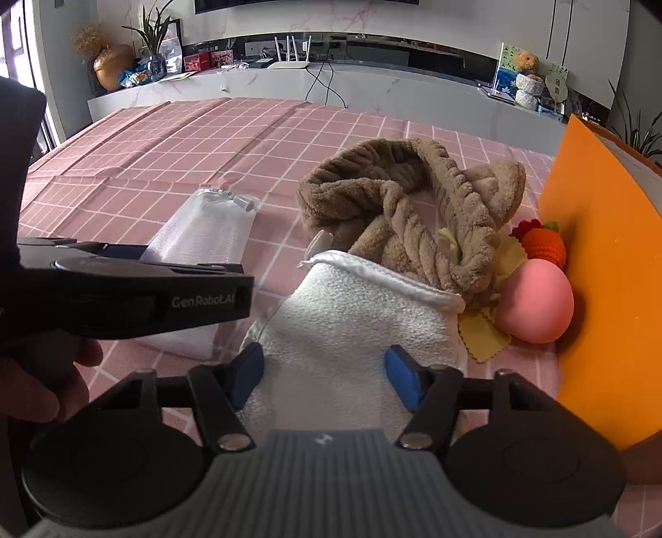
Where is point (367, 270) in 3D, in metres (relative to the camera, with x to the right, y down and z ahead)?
(0.019, -0.004, 0.144)

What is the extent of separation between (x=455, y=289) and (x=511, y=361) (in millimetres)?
65

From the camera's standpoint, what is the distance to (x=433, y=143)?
0.24 m

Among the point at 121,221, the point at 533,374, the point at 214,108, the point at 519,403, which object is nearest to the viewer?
the point at 519,403

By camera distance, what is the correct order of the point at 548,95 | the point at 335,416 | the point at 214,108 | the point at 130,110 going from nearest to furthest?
the point at 335,416 < the point at 214,108 < the point at 130,110 < the point at 548,95

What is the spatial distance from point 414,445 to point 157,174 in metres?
0.38

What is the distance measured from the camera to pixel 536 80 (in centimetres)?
97.4

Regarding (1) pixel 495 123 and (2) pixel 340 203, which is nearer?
(2) pixel 340 203

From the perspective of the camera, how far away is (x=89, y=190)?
301 millimetres

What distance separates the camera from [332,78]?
48.05 inches

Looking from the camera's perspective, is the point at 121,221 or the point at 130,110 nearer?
the point at 121,221

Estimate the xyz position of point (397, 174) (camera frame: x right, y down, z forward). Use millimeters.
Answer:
(65, -96, 268)

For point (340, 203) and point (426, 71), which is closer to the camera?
point (340, 203)

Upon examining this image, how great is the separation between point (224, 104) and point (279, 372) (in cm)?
55.4

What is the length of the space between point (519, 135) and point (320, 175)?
142.5 cm

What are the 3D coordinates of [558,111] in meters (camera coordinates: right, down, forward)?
(1.151, -0.839, 1.045)

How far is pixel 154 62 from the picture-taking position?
1.34 meters

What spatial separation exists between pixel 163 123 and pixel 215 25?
1.53m

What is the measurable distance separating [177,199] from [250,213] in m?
0.09

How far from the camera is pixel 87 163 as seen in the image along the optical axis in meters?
0.37

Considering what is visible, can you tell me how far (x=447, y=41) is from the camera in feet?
3.65

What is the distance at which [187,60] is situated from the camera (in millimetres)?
1389

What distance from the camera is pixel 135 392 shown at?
70mm
